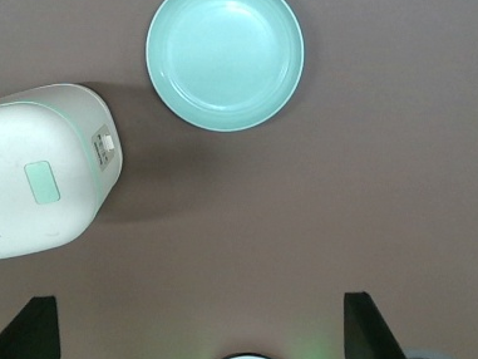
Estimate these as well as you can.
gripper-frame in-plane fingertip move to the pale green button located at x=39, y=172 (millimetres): 190 left / 39 down
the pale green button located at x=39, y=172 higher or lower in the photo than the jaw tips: higher
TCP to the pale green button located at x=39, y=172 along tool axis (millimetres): 328
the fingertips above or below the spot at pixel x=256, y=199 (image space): below
